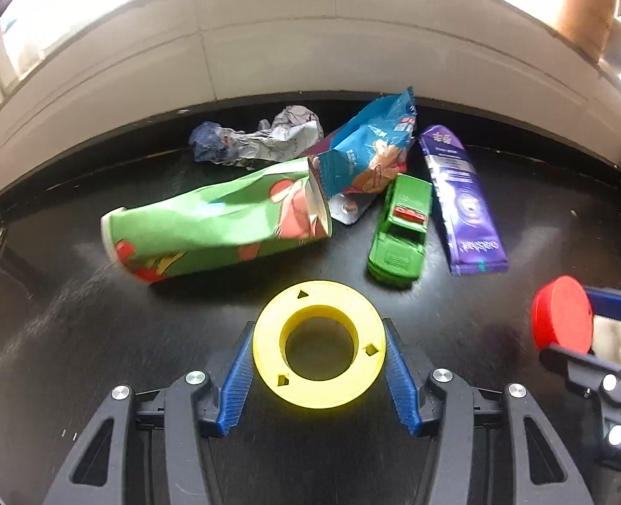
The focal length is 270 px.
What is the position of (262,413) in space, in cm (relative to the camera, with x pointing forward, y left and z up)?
(12.1, 2.6, -8.5)

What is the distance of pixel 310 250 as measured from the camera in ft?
0.563

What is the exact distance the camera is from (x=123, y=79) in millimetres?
169

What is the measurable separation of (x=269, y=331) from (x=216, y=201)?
0.072 m

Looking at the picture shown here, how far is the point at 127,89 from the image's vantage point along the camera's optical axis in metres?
0.180

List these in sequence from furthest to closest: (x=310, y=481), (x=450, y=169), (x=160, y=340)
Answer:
1. (x=450, y=169)
2. (x=160, y=340)
3. (x=310, y=481)

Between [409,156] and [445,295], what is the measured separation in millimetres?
132

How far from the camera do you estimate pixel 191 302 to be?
154 mm

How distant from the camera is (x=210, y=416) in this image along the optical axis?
6.1 centimetres

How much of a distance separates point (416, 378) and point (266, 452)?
93 millimetres

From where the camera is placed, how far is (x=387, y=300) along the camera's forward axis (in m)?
0.152

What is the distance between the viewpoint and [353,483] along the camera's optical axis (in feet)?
0.321

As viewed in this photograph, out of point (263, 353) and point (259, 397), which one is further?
point (259, 397)

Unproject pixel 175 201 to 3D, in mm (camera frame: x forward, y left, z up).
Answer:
(131, 74, 28)

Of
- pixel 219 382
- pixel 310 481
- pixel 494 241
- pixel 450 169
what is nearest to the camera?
pixel 219 382

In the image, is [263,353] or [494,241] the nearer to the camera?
[263,353]

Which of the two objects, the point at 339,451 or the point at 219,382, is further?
the point at 339,451

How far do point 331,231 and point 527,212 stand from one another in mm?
196

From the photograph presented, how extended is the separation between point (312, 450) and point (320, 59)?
0.918 ft

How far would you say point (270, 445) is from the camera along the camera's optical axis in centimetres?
11.1

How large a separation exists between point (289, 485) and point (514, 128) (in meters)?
0.371

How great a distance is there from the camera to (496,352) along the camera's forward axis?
0.424 ft

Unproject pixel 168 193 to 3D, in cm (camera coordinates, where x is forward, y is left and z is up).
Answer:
(20.6, 12.5, 5.2)
